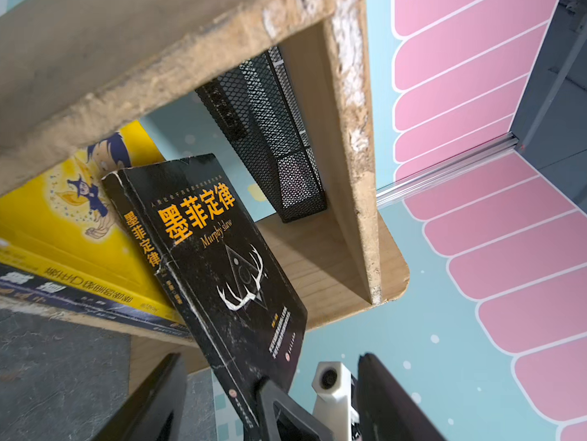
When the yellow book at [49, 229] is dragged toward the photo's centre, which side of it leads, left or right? Right
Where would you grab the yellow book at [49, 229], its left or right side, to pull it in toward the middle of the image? Right
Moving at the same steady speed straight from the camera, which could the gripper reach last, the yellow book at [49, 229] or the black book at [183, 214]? The black book
